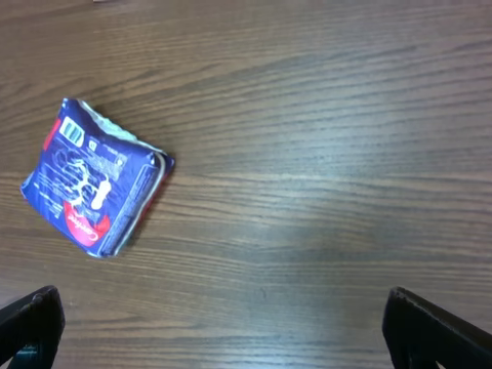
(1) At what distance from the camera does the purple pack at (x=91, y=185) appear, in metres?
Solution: 0.335 metres or so.
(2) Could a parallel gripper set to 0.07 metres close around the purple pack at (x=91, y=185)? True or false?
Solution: false
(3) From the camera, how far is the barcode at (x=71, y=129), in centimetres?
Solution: 34.1 centimetres or so.
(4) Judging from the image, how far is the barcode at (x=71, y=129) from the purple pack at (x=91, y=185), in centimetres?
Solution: Straight line: 6.2 centimetres.
